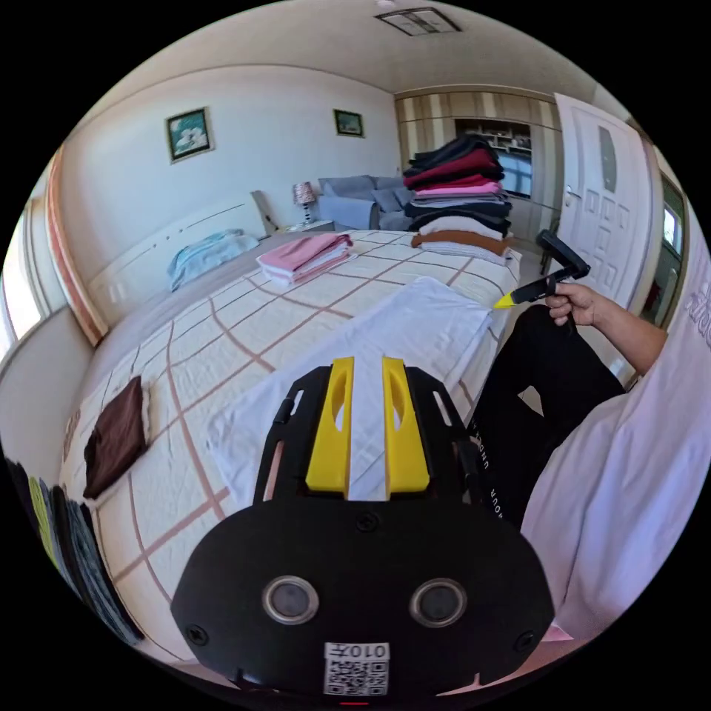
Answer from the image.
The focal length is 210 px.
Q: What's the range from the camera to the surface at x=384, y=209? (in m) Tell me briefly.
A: Close to 2.436 m.
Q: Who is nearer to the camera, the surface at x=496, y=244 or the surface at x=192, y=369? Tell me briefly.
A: The closer one is the surface at x=192, y=369.
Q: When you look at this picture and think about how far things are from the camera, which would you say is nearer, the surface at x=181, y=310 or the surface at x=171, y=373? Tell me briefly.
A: The surface at x=171, y=373 sits closer.
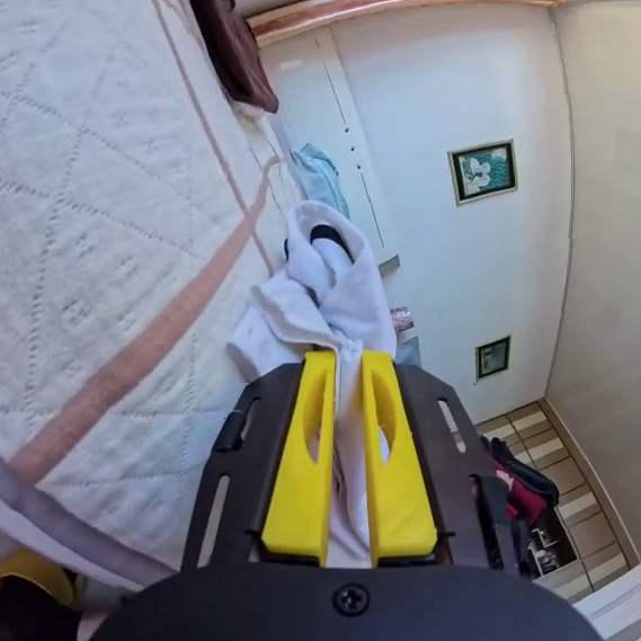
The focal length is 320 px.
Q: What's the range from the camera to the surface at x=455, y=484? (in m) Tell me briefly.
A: Close to 0.066 m.
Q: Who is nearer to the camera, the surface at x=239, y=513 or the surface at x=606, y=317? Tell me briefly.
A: The closer one is the surface at x=239, y=513.
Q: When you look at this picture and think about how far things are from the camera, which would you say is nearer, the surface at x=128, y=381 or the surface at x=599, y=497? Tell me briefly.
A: The surface at x=128, y=381 sits closer.
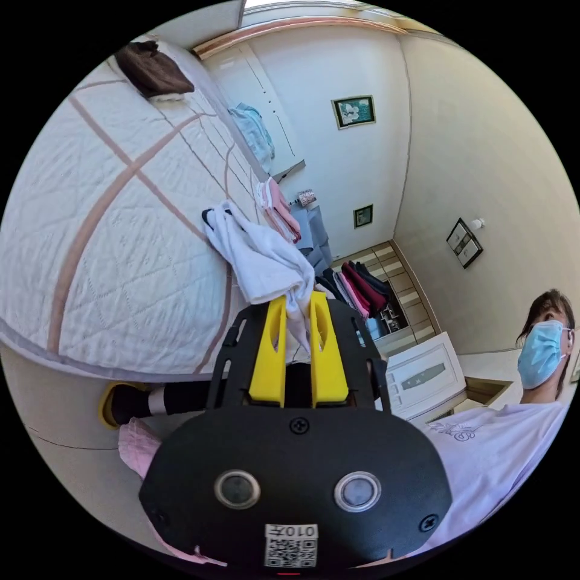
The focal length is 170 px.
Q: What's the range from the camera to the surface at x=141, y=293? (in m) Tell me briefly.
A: Close to 0.125 m.
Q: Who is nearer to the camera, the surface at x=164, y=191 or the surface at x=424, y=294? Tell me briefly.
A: The closer one is the surface at x=164, y=191.
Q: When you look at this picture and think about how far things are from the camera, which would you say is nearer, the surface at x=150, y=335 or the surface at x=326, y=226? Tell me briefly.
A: The surface at x=150, y=335 sits closer.
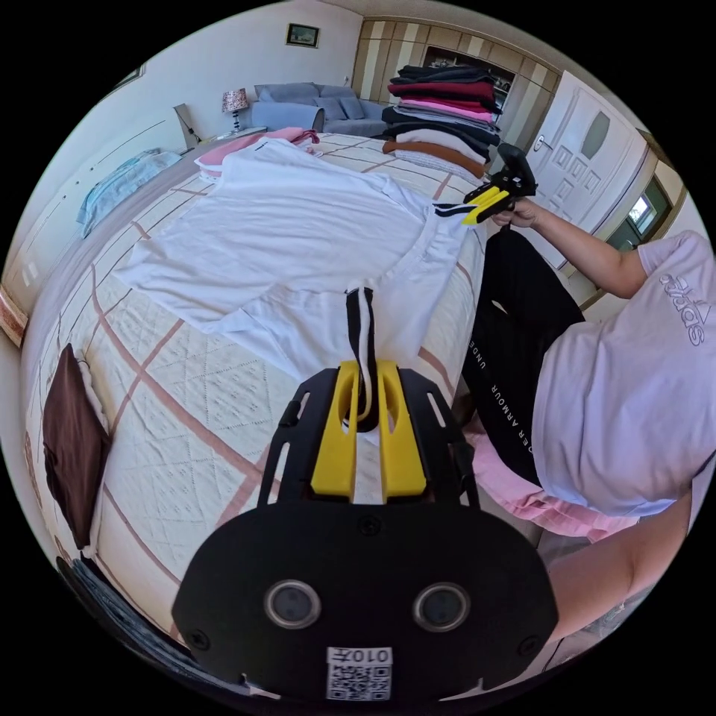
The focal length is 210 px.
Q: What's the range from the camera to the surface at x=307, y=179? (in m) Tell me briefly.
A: Close to 0.390 m.
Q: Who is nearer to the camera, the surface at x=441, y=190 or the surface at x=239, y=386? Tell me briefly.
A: The closer one is the surface at x=239, y=386.
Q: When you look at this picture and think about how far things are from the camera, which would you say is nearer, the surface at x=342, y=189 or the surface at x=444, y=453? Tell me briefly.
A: The surface at x=444, y=453 sits closer.
